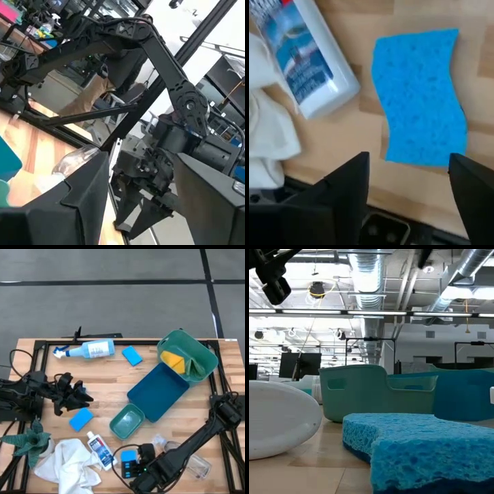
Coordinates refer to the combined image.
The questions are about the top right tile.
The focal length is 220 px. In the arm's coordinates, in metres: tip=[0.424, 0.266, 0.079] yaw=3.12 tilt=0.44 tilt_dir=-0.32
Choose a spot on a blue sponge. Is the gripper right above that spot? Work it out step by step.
Blue sponge: pixel (423, 95)
Spot straight below the gripper: (441, 127)
Offset right in the image ≈ -0.016 m
Offset up in the image ≈ 0.024 m
Image right, in the arm's axes = (cos(yaw), sin(yaw)) = (cos(3.12), sin(3.12)) = (-1.000, 0.022)
Image up, in the arm's axes = (-sin(yaw), cos(yaw)) = (-0.022, -1.000)
Move = offset right · image right + offset up · image up = -0.016 · (-1.000, 0.022) + 0.024 · (-0.022, -1.000) = (0.015, -0.024) m
New position = tip + move = (0.424, 0.266) + (0.015, -0.024) = (0.439, 0.242) m
Distance to move = √(0.015² + (-0.024)²) = 0.028 m
Lined up (within 0.02 m)? 0.028 ≥ 0.02, so no
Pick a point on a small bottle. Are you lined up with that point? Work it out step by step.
Small bottle: pixel (302, 58)
Spot straight below the gripper: (441, 127)
Offset right in the image ≈ -0.113 m
Offset up in the image ≈ 0.053 m
Image right, in the arm's axes = (cos(yaw), sin(yaw)) = (cos(3.12), sin(3.12)) = (-1.000, 0.022)
Image up, in the arm's axes = (-sin(yaw), cos(yaw)) = (-0.022, -1.000)
Move = offset right · image right + offset up · image up = -0.113 · (-1.000, 0.022) + 0.053 · (-0.022, -1.000) = (0.112, -0.055) m
New position = tip + move = (0.424, 0.266) + (0.112, -0.055) = (0.536, 0.211) m
Distance to move = √(0.112² + (-0.055)²) = 0.125 m
Lined up (within 0.02 m)? 0.125 ≥ 0.02, so no
